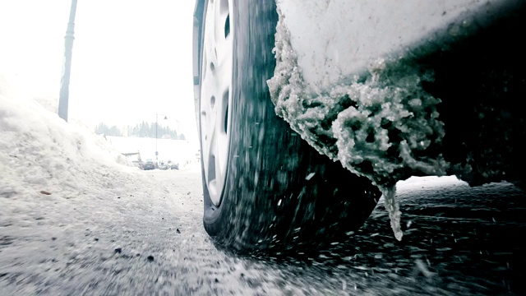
Prompt: How far away does the ice chunk at (362, 116) sit from the point where this was shot, in millimeters? Roughly is fine.
Response: 401 mm

Prompt: Is it more than 240 mm from the camera to pixel (451, 18)? Reply YES or NO.
Response: YES

Prompt: Could you check if pixel (488, 126) is closer to the camera than 160 mm? Reply YES or NO.
Response: NO

